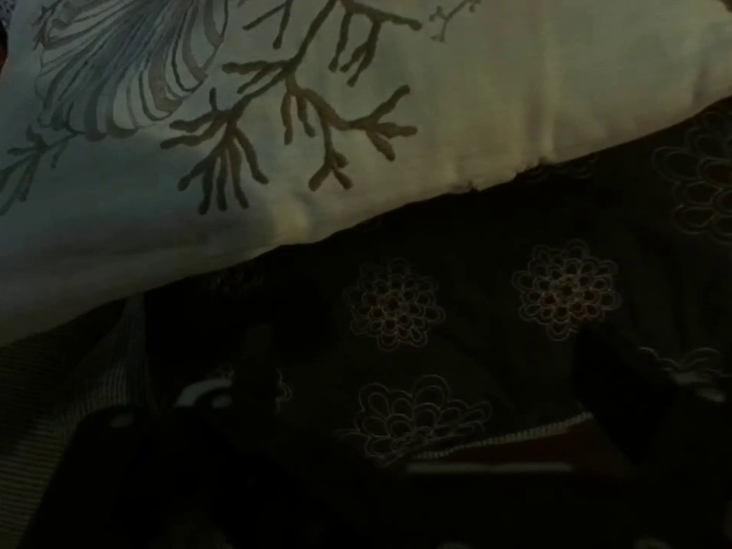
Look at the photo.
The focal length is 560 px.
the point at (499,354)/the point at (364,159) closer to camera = point at (364,159)
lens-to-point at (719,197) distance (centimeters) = 29.7
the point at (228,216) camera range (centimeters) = 23.2
